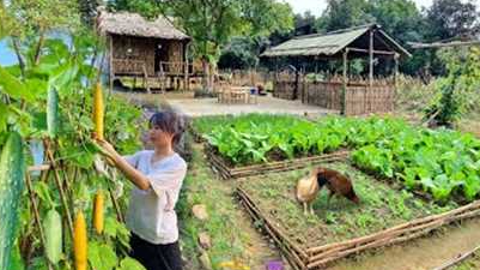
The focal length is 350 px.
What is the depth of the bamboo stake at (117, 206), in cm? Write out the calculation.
Endpoints: (112, 190), (122, 222)
Physical size ~ 10.1 cm
Apparent size = sqrt((122 - 112)**2 + (222 - 190)**2) = 34 px
Distance from the camera = focal length * physical size / apparent size = 350 * 10.1 / 34 = 104.0 cm
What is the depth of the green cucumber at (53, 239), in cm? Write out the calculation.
Endpoints: (53, 208), (52, 264)
Physical size ~ 10.3 cm
Apparent size = sqrt((53 - 52)**2 + (264 - 208)**2) = 56 px
Distance from the camera = focal length * physical size / apparent size = 350 * 10.3 / 56 = 64.4 cm
